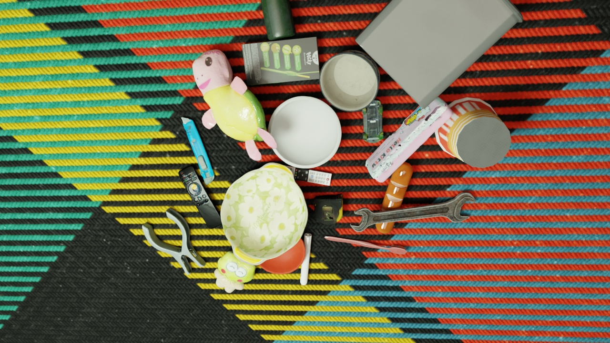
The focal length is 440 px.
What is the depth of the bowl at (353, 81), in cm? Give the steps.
Endpoints: (349, 50), (349, 111)
Physical span: about 11.8 cm
Span in pixels = 111 - 50 = 61 px
Depth = focal length * physical span / span in pixels = 440 * 11.8 / 61 = 85.1 cm
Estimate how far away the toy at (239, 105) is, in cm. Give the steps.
Endpoints: (192, 63), (261, 158)
Physical span: about 23.3 cm
Span in pixels = sqrt((261 - 192)^2 + (158 - 63)^2) = 117 px
Depth = focal length * physical span / span in pixels = 440 * 23.3 / 117 = 87.6 cm
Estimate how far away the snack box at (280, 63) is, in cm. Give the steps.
Endpoints: (244, 64), (318, 57)
Physical span: about 14.9 cm
Span in pixels = sqrt((318 - 244)^2 + (64 - 57)^2) = 74 px
Depth = focal length * physical span / span in pixels = 440 * 14.9 / 74 = 88.6 cm
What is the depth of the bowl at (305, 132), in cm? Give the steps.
Endpoints: (268, 131), (341, 131)
Physical span: about 15.1 cm
Span in pixels = 341 - 268 = 73 px
Depth = focal length * physical span / span in pixels = 440 * 15.1 / 73 = 91.0 cm
